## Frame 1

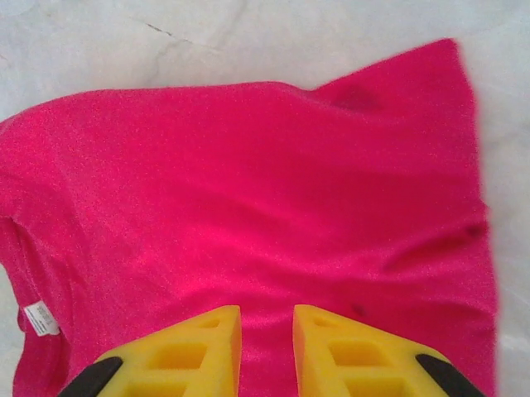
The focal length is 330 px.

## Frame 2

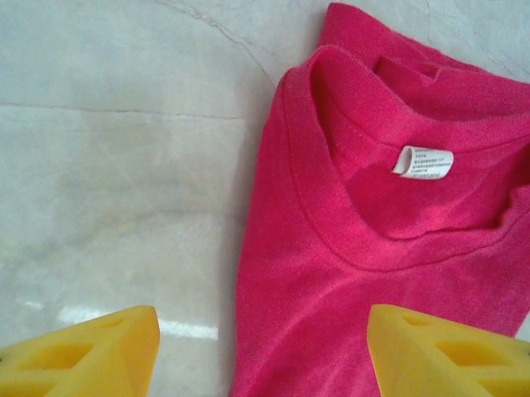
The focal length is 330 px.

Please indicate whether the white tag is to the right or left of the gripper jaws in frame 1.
left
